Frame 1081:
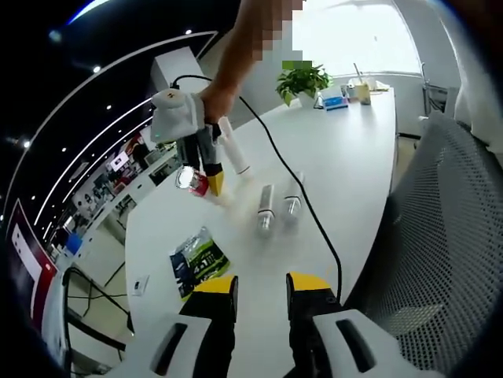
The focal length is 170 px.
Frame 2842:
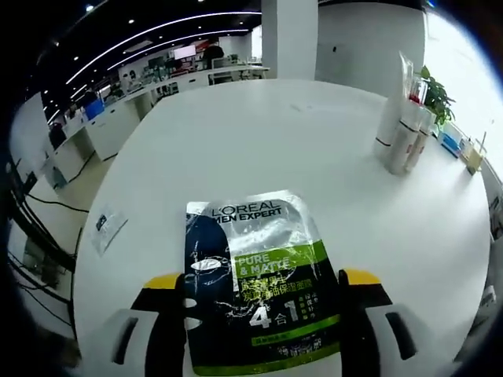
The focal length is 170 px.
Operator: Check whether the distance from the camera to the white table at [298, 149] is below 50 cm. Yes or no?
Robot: yes
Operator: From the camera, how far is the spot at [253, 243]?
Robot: 13.1 cm
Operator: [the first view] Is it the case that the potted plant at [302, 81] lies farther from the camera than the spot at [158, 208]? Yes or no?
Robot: yes
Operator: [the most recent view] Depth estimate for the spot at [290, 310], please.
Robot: 9.4 cm
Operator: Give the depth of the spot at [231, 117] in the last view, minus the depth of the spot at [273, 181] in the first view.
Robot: -7.6 cm
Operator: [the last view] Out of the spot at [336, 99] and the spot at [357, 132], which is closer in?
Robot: the spot at [357, 132]
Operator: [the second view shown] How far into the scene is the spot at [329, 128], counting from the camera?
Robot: 29.0 cm
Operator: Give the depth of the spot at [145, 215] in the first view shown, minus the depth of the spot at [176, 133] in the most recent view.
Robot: 33.6 cm
